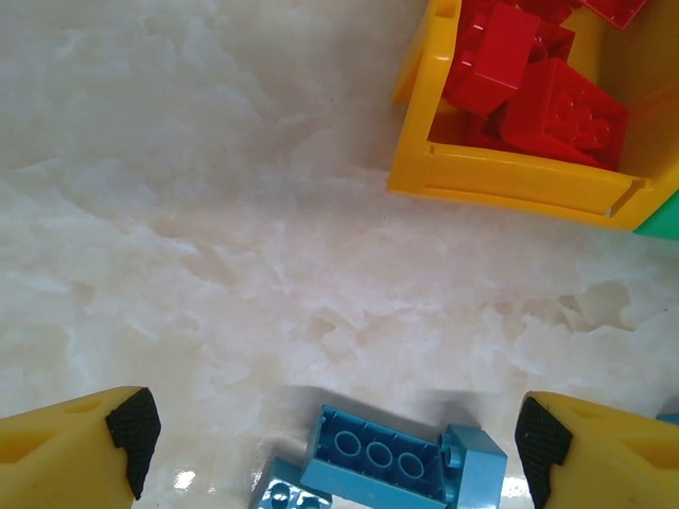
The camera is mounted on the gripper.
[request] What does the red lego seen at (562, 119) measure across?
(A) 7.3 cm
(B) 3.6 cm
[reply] B
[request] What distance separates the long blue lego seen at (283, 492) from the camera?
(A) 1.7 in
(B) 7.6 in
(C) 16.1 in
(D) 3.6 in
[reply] B
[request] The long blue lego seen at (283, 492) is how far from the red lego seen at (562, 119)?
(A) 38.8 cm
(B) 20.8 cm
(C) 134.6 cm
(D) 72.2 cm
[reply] B
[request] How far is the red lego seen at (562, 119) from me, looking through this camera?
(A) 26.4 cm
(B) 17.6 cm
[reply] B
